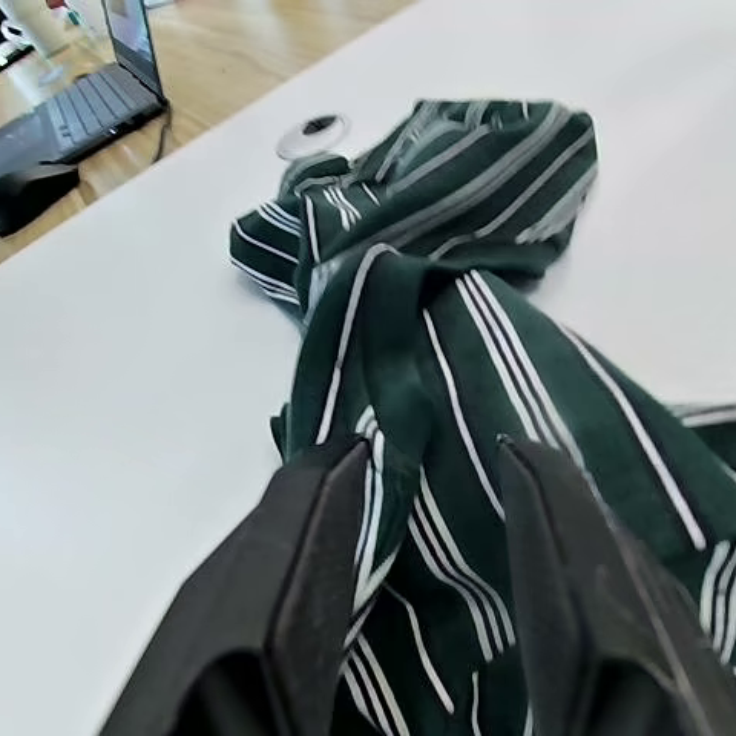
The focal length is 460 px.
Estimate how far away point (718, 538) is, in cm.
9.6
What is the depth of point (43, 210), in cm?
43.7
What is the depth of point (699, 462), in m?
0.103
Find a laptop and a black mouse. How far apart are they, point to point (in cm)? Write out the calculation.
Laptop: at (108, 103), depth ≈ 52.0 cm
Black mouse: at (26, 192), depth ≈ 43.0 cm
Gap in the image plane ≈ 14.0 cm
Depth gap = 52.0 − 43.0 = 9.0 cm
Total distance = √(gap in the image plane² + depth gap²) = √(14.0² + 9.0²) = 16.6 cm
